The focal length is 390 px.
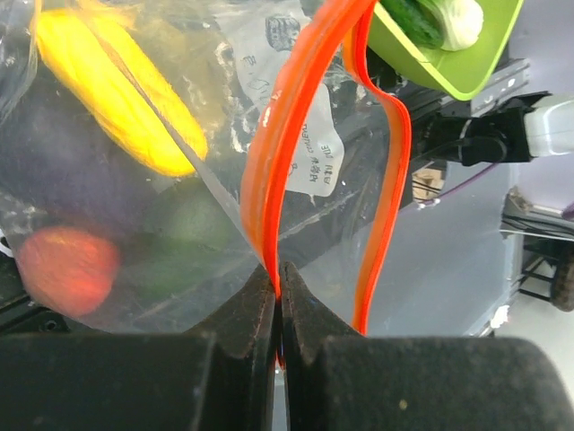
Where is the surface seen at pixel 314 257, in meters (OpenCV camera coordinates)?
(0.034, 0.051, 0.479)

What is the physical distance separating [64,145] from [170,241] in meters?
0.12

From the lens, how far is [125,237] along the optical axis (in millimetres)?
322

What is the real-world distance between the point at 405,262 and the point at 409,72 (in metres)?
0.30

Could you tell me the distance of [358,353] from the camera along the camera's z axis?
0.106 ft

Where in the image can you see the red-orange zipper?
[287, 135]

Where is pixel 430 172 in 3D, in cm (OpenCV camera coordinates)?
(21.7, -6.4, 58.5)

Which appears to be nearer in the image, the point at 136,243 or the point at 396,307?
the point at 136,243

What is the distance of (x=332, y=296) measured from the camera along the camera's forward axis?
0.52 m

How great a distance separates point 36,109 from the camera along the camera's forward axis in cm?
26.2

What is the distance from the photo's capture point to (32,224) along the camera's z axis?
282 millimetres

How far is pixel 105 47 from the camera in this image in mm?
221

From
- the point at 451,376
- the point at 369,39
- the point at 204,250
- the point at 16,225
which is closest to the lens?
the point at 451,376

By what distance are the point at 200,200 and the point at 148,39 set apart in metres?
0.14

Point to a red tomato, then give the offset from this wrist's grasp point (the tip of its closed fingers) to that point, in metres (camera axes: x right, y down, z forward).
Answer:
(67, 269), offset (-0.166, 0.023, 0.147)

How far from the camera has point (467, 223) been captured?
70.5 centimetres

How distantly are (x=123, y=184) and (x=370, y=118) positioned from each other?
30.6 cm

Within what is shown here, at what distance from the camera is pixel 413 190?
0.57m

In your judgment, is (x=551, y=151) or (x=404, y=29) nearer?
(x=551, y=151)
